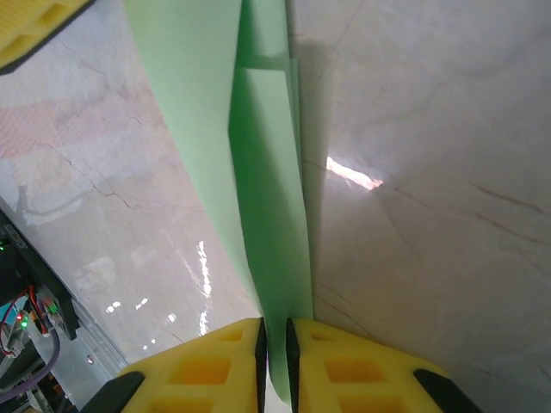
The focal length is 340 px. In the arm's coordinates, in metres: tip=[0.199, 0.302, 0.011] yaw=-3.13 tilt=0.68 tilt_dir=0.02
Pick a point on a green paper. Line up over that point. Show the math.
Green paper: at (192, 42)
Going straight down, the gripper lands at: (276, 335)
Gap right in the image: about -0.019 m
Gap up in the image: about 0.072 m
Image right, in the arm's axes = (cos(yaw), sin(yaw)) = (cos(-3.13), sin(-3.13)) = (-1.000, -0.012)
Image up, in the arm's axes = (-sin(yaw), cos(yaw)) = (0.012, -1.000)
Move = gap right * image right + gap up * image up = -0.019 * (-1.000, -0.012) + 0.072 * (0.012, -1.000) = (0.020, -0.072) m
New position = tip + move = (0.199, 0.302) + (0.020, -0.072) = (0.219, 0.230) m
Distance to move = sqrt(0.020^2 + (-0.072)^2) = 0.075 m
Lined up before moving (within 0.02 m)? 0.075 >= 0.02, so no
